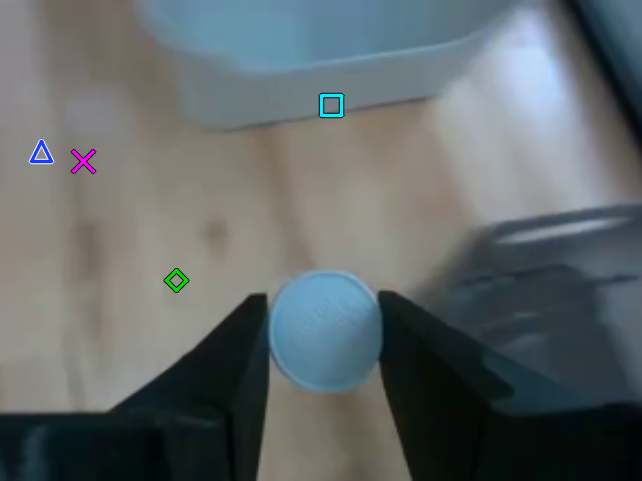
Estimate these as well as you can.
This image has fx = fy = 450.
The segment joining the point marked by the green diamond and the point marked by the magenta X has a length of 0.08 metres.
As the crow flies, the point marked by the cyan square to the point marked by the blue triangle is 0.16 metres.
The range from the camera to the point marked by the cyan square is 0.26 metres.
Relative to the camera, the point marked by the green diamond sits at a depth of 0.23 metres.
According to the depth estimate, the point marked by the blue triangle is 0.23 metres from the camera.
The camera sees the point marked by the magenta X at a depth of 0.24 metres.
